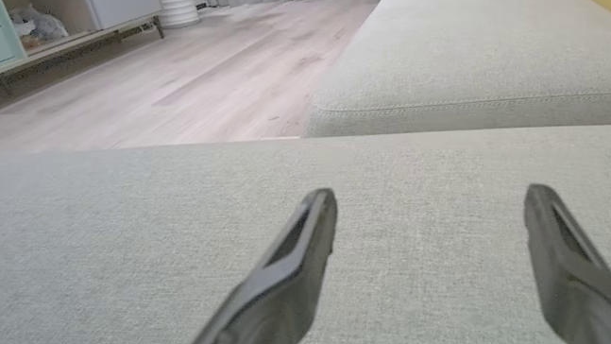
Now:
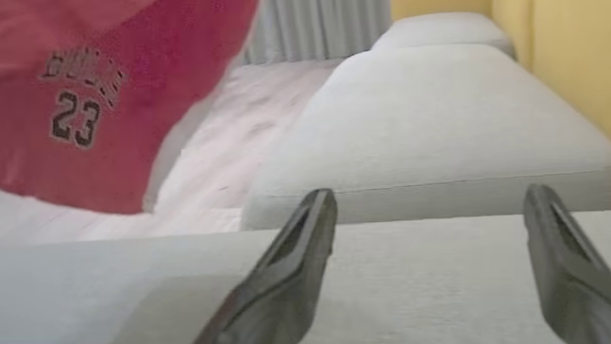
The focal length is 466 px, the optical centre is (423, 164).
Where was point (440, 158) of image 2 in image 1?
[499, 74]
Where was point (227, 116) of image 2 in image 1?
[271, 51]
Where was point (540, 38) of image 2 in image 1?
out of view
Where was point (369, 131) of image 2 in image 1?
[425, 50]
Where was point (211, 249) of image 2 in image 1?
[282, 147]
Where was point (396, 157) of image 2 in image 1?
[454, 73]
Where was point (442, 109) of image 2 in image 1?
[499, 29]
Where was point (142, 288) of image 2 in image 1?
[222, 177]
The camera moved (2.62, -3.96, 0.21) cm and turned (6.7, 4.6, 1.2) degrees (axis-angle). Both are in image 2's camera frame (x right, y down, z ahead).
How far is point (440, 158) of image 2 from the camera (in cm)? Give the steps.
In image 1: (499, 74)
Lens distortion: small
Corrected for the turn = (499, 74) rotated by (-6.7, -4.6, -1.2) degrees = (459, 129)
Disparity in y = 129 − 158 = -29 px
Pixels from centre = 129 − 164 = -35 px
Depth = (focal length × move down − pixels from centre × move ahead) ÷ disparity = (466 × (-3.96) − (-35) × 0.21) ÷ (-29) = (-1845.36 − (-7.35)) ÷ (-29) = -1838.01 ÷ (-29) = 63.4 cm
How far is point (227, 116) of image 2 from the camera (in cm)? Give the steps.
In image 1: (271, 51)
Lens distortion: small
Corrected for the turn = (271, 51) rotated by (-6.7, -4.6, -1.2) degrees = (230, 108)
Disparity in y = 108 − 116 = -8 px, too small to triangulate
Depth ≈ 231.3 cm
